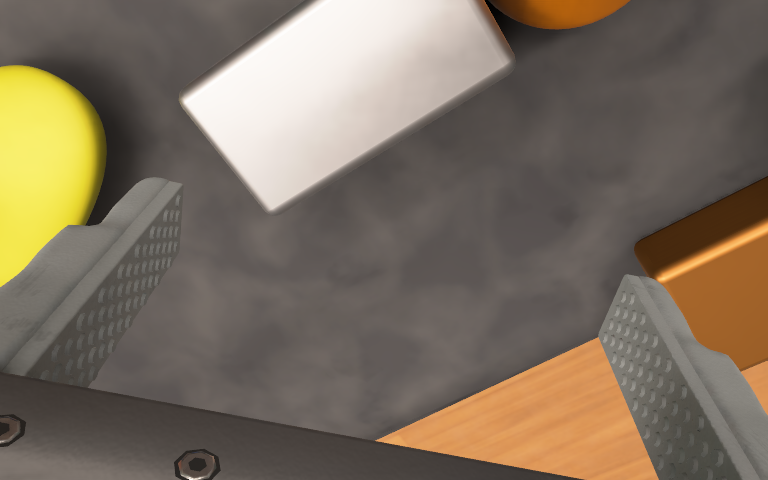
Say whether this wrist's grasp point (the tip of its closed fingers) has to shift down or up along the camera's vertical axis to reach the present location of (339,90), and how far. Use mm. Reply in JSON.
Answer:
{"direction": "up", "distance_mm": 68}

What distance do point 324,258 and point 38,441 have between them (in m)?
0.29

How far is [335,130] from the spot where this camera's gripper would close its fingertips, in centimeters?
12.5

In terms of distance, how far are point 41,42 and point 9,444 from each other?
0.990 ft

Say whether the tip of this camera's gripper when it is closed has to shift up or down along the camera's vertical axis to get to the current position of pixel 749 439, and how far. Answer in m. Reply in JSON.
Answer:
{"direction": "down", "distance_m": 0.029}

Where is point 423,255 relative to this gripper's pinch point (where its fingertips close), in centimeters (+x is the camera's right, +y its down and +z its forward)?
(1.8, 0.3, 19.4)

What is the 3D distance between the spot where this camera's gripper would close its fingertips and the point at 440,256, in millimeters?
195

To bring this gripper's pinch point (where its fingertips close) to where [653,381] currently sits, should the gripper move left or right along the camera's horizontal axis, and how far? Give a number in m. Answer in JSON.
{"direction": "right", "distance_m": 0.053}

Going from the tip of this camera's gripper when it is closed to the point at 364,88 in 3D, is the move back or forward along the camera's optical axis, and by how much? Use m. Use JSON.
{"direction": "forward", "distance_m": 0.103}

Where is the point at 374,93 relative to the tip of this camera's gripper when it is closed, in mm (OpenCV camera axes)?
(-8, -66, 103)

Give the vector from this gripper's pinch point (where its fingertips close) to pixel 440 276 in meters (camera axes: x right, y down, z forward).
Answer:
(0.028, 0.015, 0.199)

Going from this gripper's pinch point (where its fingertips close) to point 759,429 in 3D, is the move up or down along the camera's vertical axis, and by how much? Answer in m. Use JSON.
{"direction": "down", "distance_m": 0.028}

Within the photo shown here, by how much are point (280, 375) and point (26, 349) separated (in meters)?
0.31

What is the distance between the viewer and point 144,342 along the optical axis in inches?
15.50

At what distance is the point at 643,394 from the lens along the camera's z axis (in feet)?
0.46

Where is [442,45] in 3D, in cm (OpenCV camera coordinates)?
(2.3, -7.8, 25.8)

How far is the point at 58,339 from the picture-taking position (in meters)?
0.10

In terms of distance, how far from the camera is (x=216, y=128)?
0.28m

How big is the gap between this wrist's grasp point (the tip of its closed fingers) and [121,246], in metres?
0.07

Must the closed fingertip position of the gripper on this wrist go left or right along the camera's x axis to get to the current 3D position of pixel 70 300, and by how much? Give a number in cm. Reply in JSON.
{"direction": "left", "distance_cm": 5.7}
